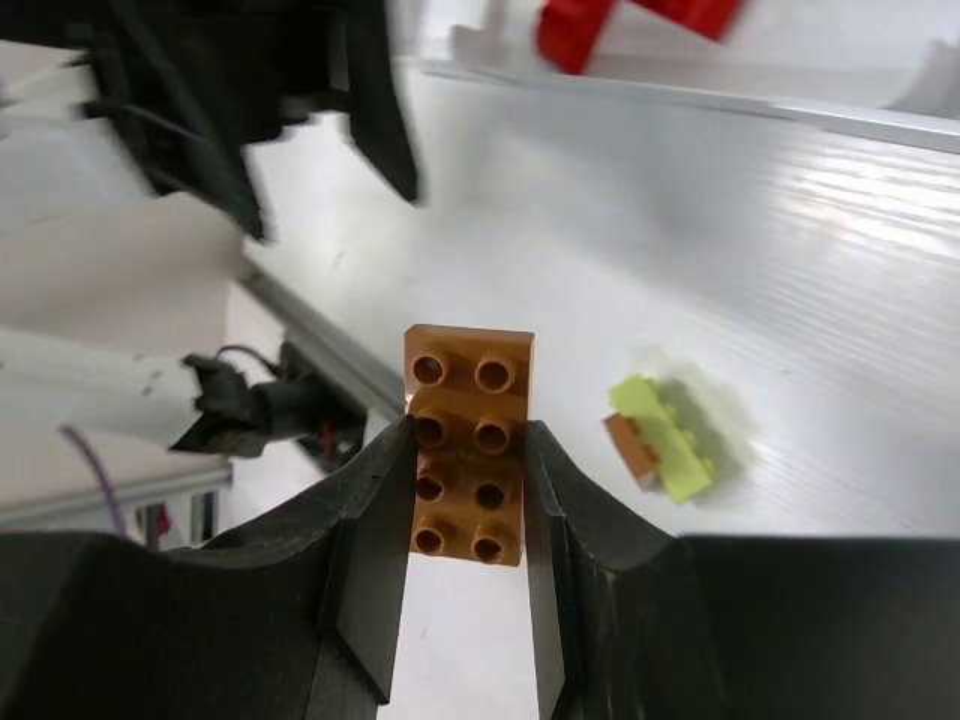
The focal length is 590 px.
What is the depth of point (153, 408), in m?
0.466
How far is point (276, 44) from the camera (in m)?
0.235
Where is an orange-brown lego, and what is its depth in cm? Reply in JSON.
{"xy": [468, 375], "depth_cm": 14.3}
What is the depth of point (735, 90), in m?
0.266
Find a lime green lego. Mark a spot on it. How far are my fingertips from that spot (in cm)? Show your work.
Where the fingertips would meet: at (470, 431), depth: about 14.9 cm
Lime green lego: at (684, 473), depth: about 29.1 cm
Forward = object depth - fingertip depth = 29.1 - 14.9 = 14.2 cm
Right of the fingertips: about 10.1 cm
Down from the fingertips: about 3.9 cm
Total distance = sqrt(forward^2 + right^2 + down^2) = sqrt(14.2^2 + 10.1^2 + 3.9^2) = 17.9 cm
